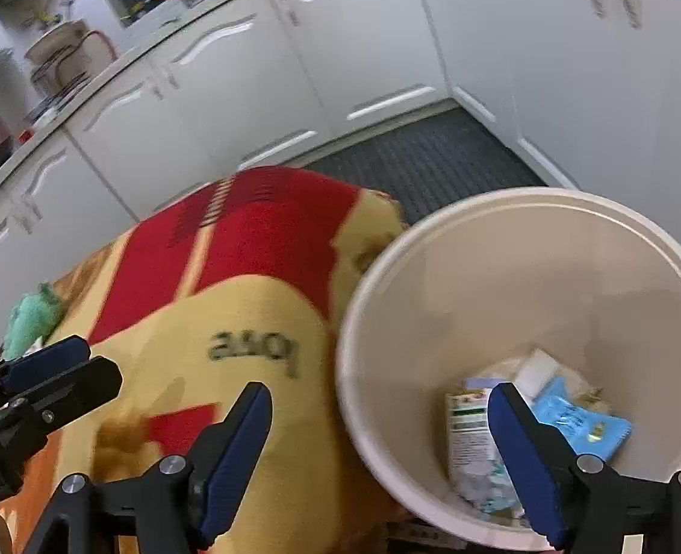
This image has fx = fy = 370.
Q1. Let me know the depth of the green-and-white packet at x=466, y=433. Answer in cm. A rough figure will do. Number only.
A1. 34

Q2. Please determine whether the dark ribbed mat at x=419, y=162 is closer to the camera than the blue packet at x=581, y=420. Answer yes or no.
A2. No

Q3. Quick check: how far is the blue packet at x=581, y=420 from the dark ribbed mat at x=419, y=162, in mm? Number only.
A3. 991

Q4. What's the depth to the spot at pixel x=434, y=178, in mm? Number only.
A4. 1056

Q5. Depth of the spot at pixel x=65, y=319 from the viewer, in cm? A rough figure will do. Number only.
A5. 32

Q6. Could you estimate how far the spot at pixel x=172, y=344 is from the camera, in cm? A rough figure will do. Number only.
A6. 21

